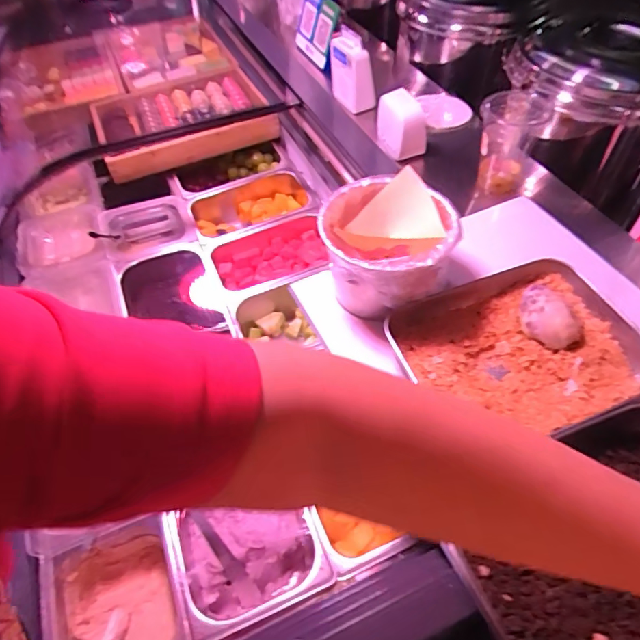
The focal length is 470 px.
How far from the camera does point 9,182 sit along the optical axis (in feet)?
3.991

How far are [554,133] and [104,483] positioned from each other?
95.9 centimetres

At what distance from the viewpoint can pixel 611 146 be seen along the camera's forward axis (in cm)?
84.4

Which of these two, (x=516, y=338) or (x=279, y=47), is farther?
(x=279, y=47)

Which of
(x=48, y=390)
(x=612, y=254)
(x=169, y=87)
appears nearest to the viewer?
(x=48, y=390)

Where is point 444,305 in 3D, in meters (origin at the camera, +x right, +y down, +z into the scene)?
(0.154, -0.017, 0.583)

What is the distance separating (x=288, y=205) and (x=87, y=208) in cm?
41.9

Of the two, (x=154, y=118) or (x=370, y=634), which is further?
(x=154, y=118)

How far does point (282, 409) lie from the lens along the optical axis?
235mm

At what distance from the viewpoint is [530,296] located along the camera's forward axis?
0.551m

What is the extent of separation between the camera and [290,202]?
107.6 cm

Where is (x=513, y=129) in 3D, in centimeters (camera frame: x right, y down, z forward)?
(28.7, -28.3, 69.7)

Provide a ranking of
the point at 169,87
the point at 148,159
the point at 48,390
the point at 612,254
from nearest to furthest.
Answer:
the point at 48,390 < the point at 612,254 < the point at 148,159 < the point at 169,87

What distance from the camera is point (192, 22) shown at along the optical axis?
1.254m

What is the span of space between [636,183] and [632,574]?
838 mm

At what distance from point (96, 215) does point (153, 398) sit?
2.861 feet

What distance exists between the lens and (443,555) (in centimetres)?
44.2

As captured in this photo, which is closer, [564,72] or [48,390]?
[48,390]

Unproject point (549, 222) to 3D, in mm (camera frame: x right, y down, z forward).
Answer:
(346, -147, 707)

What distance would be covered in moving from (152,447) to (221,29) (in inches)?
53.51

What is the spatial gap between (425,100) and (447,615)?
901mm

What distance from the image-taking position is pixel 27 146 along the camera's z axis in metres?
1.165

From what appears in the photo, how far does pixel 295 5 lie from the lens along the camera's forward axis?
1.083m
